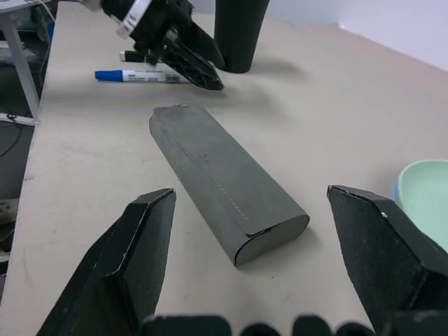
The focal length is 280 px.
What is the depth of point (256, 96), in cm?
34.4
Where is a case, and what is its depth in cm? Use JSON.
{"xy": [224, 178], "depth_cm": 18.2}
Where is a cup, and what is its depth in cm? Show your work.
Location: (239, 31)
Edge pixels: (214, 34), (257, 37)
Apparent size = sqrt((257 - 214)^2 + (37 - 34)^2) = 43 px
Real size ≈ 5.8 cm
Distance from the camera = focal length * real size / apparent size = 280 * 5.8 / 43 = 37.8 cm
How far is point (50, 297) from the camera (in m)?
0.14
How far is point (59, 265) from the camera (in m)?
0.15
